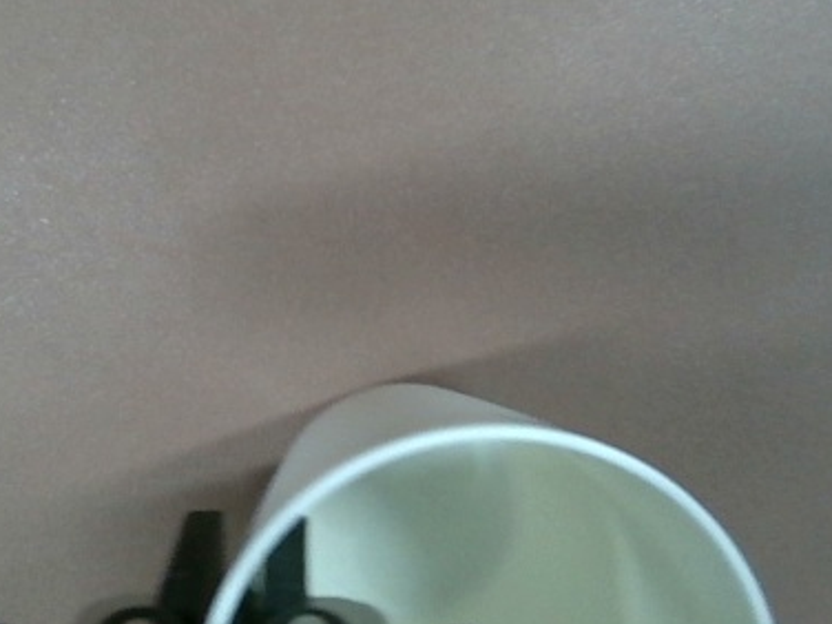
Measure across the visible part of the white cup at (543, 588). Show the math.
Actual size: about 8.4 cm
Edges: (220, 588), (760, 588)
Size in the image = 760 - 220 = 540 px
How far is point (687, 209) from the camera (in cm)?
19.1
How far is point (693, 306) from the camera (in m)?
0.19
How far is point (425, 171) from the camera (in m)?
0.19
